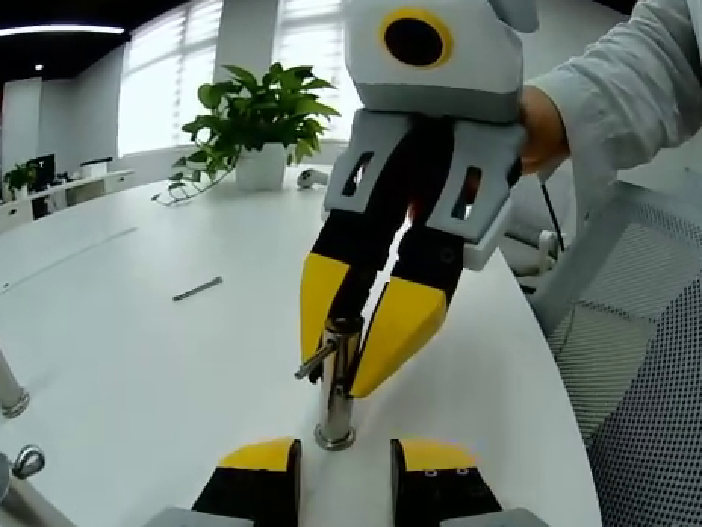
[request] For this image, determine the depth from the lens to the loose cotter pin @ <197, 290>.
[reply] 25.2cm
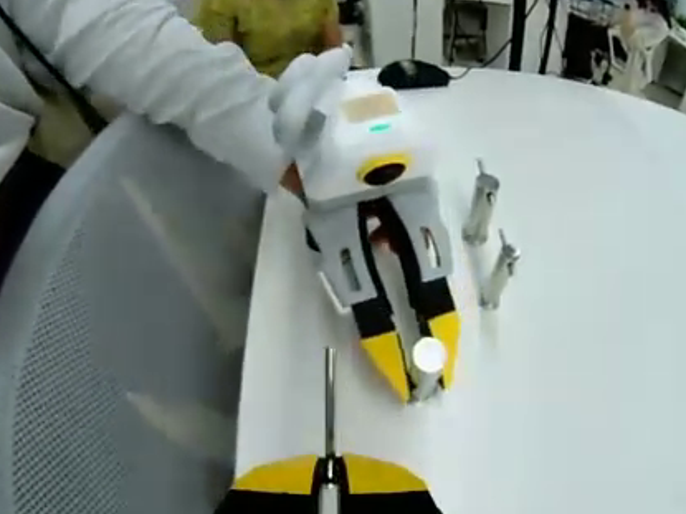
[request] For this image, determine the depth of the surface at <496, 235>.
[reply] 29.7cm
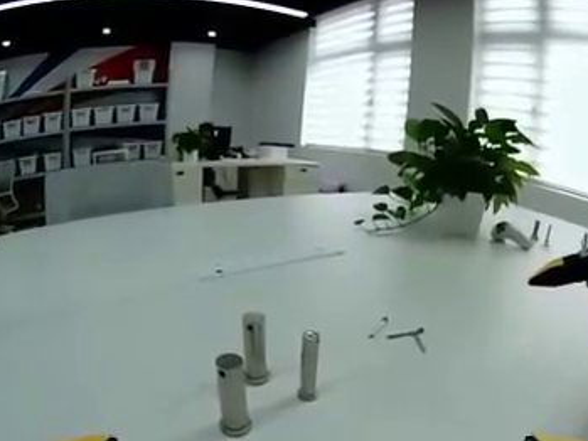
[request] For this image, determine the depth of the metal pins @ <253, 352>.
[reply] 28.6cm
